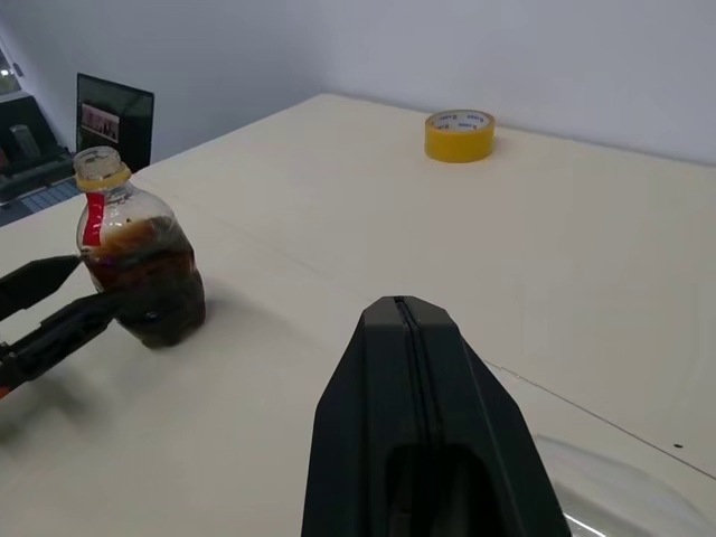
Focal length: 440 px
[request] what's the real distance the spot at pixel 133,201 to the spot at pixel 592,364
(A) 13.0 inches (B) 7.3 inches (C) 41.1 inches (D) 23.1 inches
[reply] (A)
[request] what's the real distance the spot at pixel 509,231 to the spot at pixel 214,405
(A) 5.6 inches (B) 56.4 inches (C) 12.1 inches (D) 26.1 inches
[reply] (C)
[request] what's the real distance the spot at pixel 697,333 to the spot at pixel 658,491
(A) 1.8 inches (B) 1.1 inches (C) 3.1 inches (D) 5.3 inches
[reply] (D)
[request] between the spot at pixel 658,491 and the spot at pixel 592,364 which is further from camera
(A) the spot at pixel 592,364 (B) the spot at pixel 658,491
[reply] (A)
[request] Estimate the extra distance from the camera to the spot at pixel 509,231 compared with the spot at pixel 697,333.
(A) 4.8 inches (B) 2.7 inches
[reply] (A)
